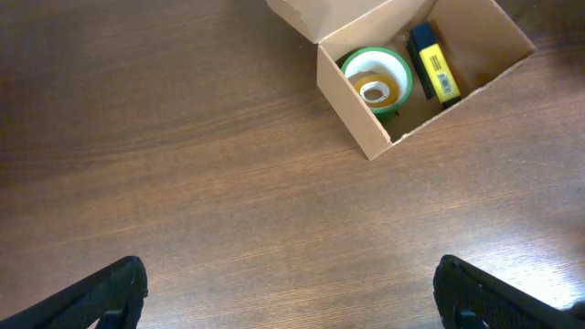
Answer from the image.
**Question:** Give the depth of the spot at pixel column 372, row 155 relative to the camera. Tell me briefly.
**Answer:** Around 0.383 m.

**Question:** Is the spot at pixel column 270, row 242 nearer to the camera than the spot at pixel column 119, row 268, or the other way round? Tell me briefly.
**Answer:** That would be the spot at pixel column 119, row 268.

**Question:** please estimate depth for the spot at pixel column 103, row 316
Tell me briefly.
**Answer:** I'd say 0.076 m.

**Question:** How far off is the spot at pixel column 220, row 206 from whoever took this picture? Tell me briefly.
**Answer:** About 0.406 m from the camera.

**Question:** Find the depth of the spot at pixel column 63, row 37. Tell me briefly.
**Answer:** Somewhere near 0.473 m.

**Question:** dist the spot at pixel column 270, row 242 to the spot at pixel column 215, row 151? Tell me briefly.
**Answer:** The distance is about 0.149 m.

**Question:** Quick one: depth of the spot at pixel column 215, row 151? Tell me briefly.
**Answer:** Somewhere near 0.421 m.

